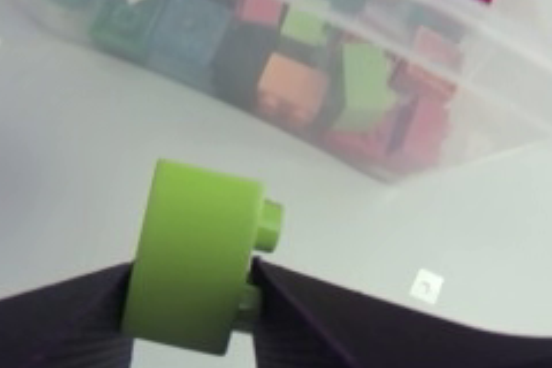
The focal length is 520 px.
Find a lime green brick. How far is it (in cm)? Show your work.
Position in the image: (185, 247)
Opposite edges: (138, 246), (248, 271)
Apparent size = √((248 - 138)² + (271 - 246)²) = 113 px
Real size ≈ 1.8 cm
Depth = focal length · real size / apparent size = 520 · 1.8 / 113 = 8.3 cm
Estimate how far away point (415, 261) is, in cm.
25.0
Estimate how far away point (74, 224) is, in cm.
25.7
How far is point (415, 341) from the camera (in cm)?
5.4
